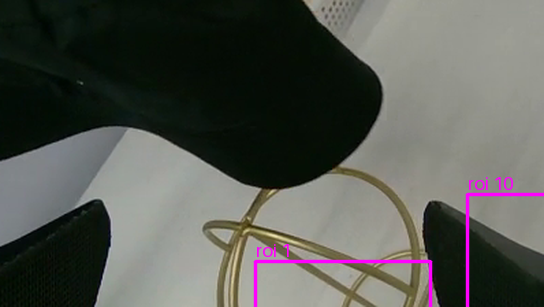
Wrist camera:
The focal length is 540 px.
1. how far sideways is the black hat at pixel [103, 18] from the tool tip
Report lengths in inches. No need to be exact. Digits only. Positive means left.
+3
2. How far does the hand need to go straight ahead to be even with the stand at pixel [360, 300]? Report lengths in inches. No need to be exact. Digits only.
5
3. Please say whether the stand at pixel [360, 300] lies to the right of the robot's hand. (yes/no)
yes
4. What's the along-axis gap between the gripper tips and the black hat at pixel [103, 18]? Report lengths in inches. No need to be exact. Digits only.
4
